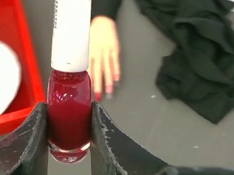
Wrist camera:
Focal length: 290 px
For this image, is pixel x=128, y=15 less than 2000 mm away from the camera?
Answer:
yes
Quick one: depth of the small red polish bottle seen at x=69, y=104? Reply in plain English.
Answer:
The depth is 116 mm.
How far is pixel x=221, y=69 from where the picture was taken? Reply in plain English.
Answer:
Somewhere near 541 mm.
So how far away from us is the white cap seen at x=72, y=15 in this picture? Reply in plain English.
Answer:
It's about 111 mm away.
